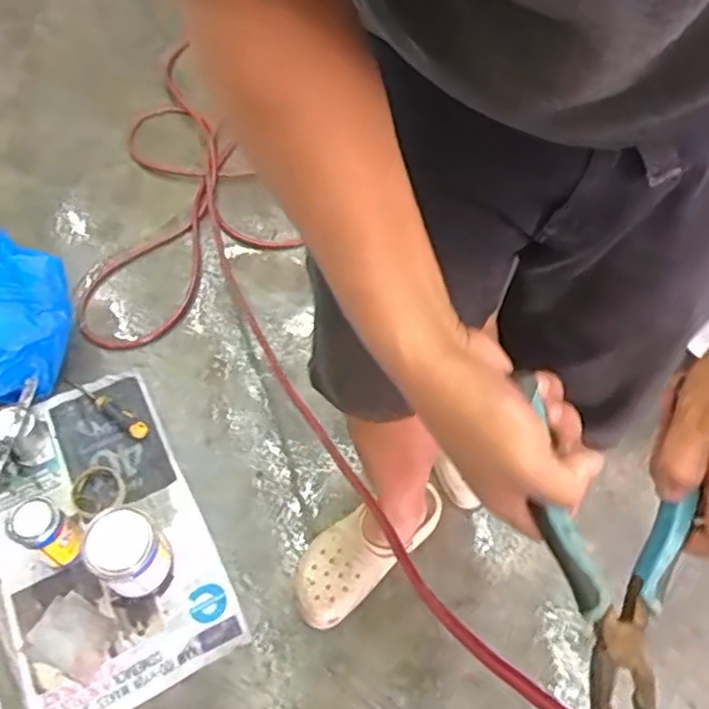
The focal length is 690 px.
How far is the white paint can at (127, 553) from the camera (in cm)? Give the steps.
Endpoints: (81, 556), (172, 556)
Real span ≈ 13.9 cm
Span in the image = 172 - 81 = 91 px
Distance = focal length * real span / span in the image = 690 * 13.9 / 91 = 105.4 cm
